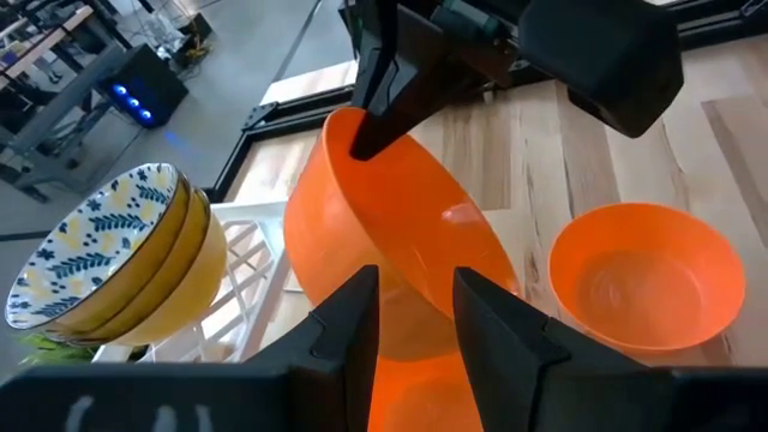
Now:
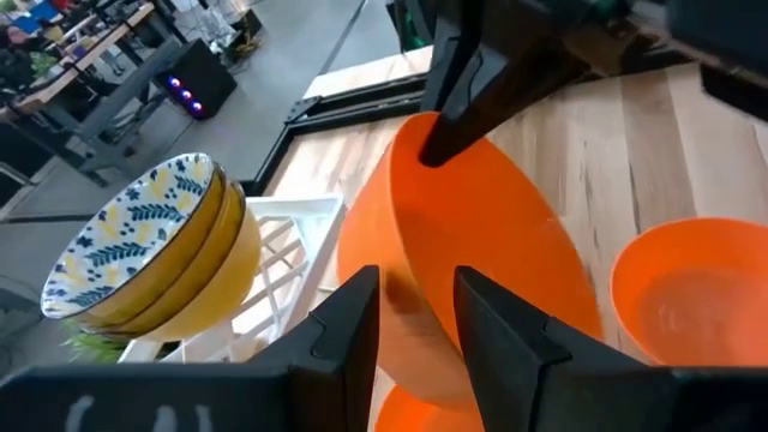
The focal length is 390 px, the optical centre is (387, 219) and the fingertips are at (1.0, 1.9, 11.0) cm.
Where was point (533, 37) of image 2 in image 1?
[437, 51]
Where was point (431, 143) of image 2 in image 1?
[359, 139]
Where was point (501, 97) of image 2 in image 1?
[419, 100]
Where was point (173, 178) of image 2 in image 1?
[135, 187]
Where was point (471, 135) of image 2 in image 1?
[393, 132]
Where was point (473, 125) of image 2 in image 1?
[394, 124]
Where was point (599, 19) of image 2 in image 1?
[487, 39]
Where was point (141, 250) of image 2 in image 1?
[105, 260]
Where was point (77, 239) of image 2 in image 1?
[38, 252]
